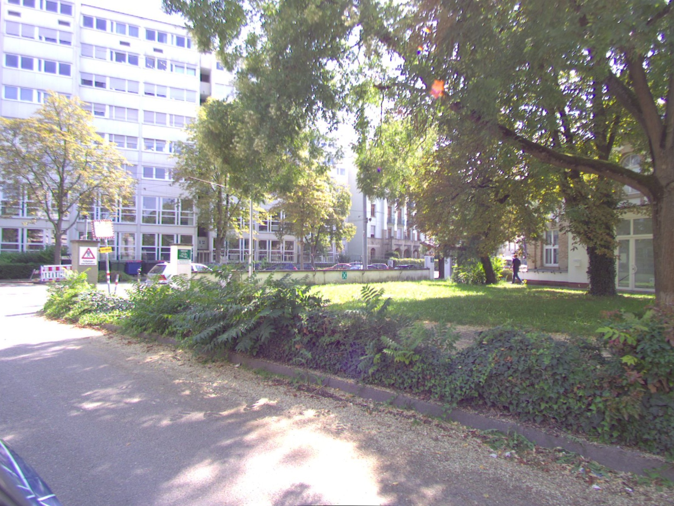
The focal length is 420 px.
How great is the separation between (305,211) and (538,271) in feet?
47.1

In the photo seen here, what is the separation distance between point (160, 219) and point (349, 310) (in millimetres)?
38581

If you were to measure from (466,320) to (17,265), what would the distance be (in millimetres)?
36250

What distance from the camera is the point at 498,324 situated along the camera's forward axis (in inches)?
308

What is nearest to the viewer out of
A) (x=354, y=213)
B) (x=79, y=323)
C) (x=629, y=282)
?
(x=79, y=323)

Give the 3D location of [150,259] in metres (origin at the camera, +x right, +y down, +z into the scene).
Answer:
(-19.05, 0.67, 43.39)

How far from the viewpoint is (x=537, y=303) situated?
11430mm

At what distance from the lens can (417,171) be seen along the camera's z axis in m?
15.9

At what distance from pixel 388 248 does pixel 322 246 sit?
635 inches

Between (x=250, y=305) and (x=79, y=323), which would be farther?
(x=79, y=323)

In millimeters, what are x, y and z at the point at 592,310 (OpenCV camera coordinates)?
(5493, 1210, 8917)

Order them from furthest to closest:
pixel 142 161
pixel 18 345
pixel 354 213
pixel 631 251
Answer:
pixel 354 213 → pixel 142 161 → pixel 631 251 → pixel 18 345

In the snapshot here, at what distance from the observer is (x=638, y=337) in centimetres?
629

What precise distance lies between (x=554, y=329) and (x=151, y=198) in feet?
142

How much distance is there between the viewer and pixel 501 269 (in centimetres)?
2337

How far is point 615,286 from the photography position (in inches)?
563

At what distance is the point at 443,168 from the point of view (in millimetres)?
12944

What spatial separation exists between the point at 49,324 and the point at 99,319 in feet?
6.78

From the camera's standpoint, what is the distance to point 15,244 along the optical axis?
40.3 metres

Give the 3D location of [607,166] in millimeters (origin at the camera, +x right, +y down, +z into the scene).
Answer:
(5174, -1604, 7911)

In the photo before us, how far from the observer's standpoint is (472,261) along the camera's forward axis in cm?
2103

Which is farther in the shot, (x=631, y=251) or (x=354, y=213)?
(x=354, y=213)
